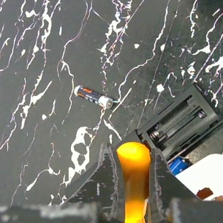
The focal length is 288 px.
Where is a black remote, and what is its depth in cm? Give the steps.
Location: (180, 120)
Endpoints: (165, 108), (196, 145)
Span in pixels = √((196 − 165)² + (145 − 108)²) = 48 px
Physical span ≈ 3.7 cm
Distance = focal length × physical span / span in pixels = 288 × 3.7 / 48 = 22.2 cm
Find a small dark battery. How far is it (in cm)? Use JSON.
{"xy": [93, 96], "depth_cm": 26.5}
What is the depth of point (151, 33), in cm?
25.6
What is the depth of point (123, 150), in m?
0.131
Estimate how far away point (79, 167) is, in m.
0.272
